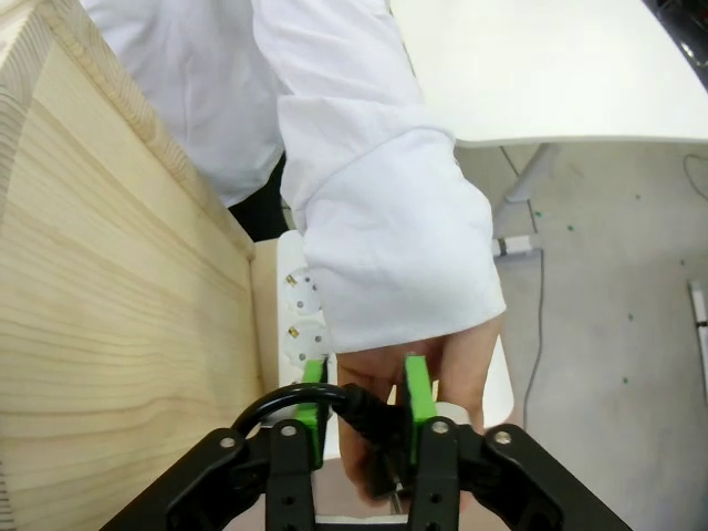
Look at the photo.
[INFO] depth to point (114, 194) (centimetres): 13.8
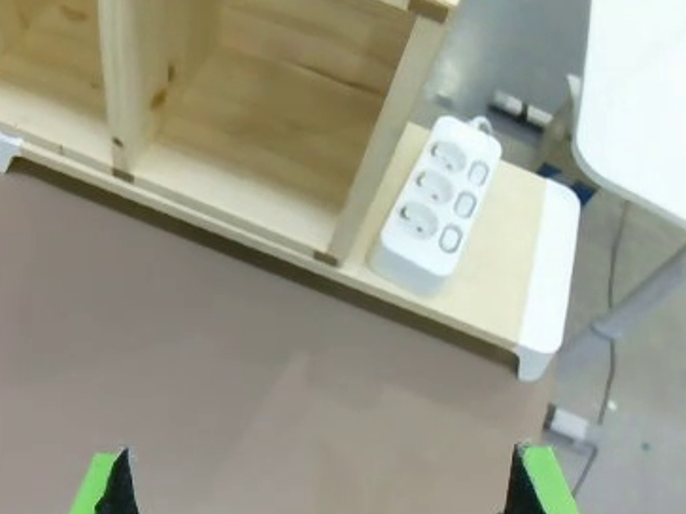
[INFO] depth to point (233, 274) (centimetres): 61.2
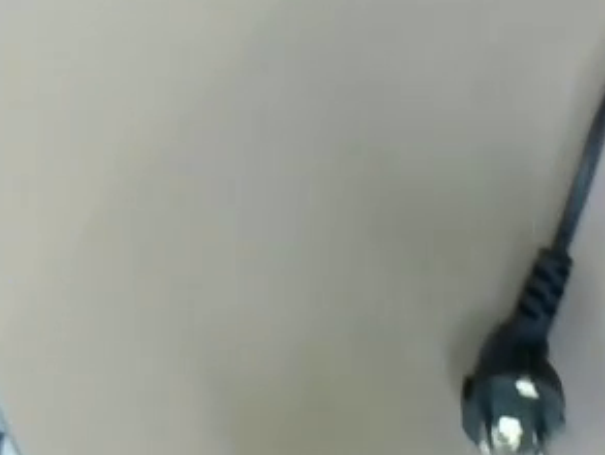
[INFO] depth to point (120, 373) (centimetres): 28.8
